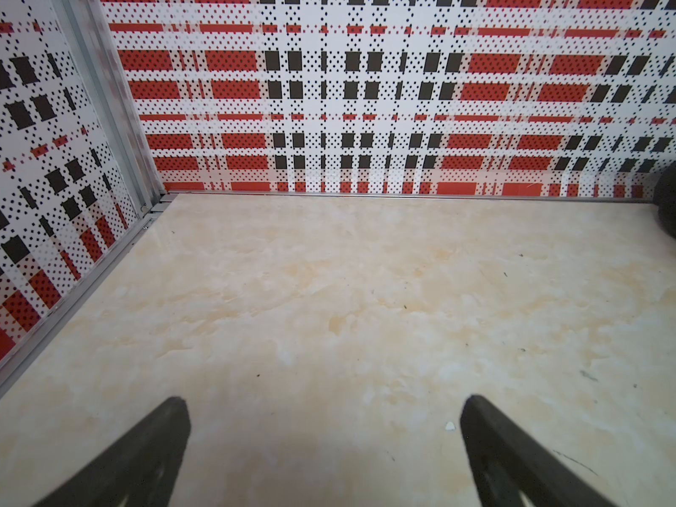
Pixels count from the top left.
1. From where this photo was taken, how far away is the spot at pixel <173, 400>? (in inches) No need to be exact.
3 inches
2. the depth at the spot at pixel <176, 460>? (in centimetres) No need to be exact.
9 centimetres
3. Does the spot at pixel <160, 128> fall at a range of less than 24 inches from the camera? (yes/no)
yes
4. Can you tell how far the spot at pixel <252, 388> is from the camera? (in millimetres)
214 millimetres
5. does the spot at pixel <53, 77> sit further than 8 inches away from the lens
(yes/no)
yes
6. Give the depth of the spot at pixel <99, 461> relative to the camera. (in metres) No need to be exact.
0.06 metres
